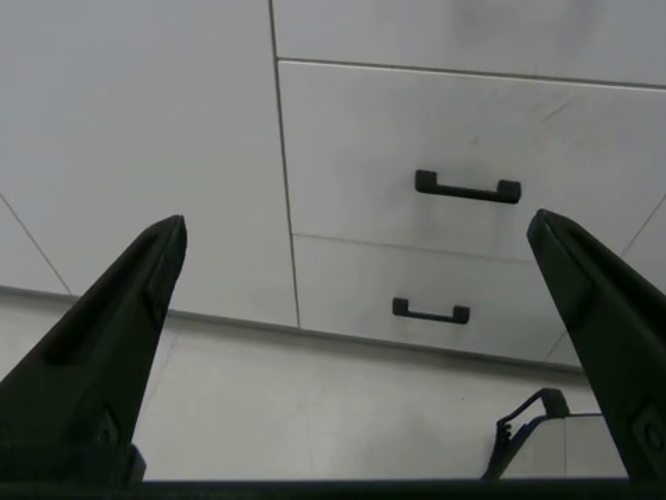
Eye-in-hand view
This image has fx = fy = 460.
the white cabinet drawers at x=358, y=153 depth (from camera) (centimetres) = 43.5
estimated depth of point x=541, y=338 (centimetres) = 60.9
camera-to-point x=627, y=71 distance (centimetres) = 34.5
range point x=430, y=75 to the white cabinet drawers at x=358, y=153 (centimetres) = 9.7
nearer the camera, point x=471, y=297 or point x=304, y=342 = point x=471, y=297
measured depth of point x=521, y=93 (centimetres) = 37.0
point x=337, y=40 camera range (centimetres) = 36.2
